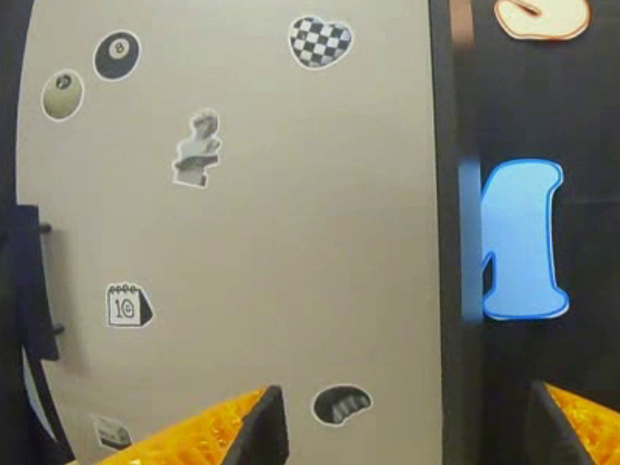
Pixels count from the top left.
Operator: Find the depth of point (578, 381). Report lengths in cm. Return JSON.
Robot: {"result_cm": 74.0}
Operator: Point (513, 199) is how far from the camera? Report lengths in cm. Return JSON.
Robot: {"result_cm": 75.9}
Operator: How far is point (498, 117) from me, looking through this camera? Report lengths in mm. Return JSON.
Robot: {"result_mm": 774}
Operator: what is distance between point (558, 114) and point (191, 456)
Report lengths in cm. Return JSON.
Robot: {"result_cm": 84.3}
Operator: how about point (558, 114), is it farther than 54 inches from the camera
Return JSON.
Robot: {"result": false}
